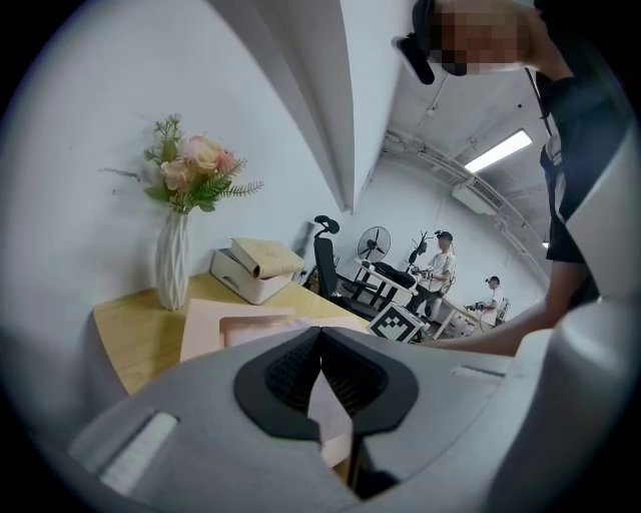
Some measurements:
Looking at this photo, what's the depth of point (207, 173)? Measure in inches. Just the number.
7.0

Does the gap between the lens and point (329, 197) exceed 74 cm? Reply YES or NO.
YES

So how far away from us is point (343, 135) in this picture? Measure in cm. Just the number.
67.3

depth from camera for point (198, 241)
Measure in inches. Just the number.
14.0

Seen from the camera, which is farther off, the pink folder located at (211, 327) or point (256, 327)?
point (256, 327)

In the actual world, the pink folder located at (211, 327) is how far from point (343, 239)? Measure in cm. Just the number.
328.1

